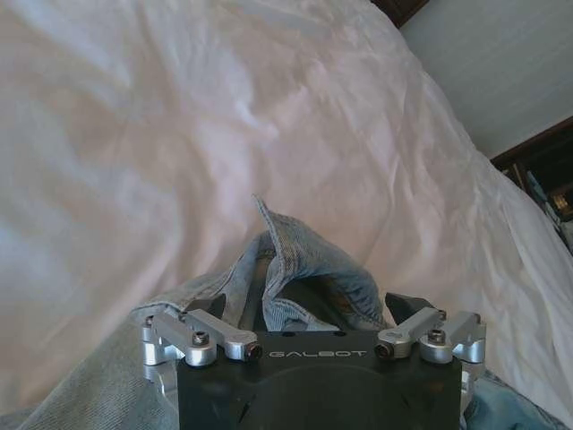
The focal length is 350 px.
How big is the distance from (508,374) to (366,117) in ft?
1.668

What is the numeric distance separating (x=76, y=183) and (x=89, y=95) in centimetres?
8.0

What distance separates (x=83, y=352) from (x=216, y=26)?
38.0 centimetres

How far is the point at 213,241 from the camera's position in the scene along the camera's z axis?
1.003ft

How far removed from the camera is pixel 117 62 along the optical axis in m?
0.304

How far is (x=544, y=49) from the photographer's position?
2783 millimetres

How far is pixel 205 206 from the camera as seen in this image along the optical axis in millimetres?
316

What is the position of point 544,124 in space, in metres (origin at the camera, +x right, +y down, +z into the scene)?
(2.291, -0.844, 3.116)

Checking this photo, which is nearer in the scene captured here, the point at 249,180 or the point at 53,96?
the point at 53,96

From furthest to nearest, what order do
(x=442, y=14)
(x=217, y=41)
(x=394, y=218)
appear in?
(x=442, y=14)
(x=394, y=218)
(x=217, y=41)

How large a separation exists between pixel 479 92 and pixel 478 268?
9.778 feet

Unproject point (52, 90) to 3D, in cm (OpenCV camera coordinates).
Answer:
(-16.7, -9.1, 24.8)

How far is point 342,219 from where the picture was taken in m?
0.445

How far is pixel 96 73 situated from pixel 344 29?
712 mm

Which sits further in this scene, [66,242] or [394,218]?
[394,218]

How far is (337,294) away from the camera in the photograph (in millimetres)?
322

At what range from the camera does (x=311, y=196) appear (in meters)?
0.422

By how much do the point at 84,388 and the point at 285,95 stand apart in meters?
0.413

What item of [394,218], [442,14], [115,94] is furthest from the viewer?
[442,14]

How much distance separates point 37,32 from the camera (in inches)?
10.29

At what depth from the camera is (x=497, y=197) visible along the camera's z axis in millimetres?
1249

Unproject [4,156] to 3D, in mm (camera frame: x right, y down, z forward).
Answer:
(-169, -38, 208)

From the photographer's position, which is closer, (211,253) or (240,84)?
(211,253)
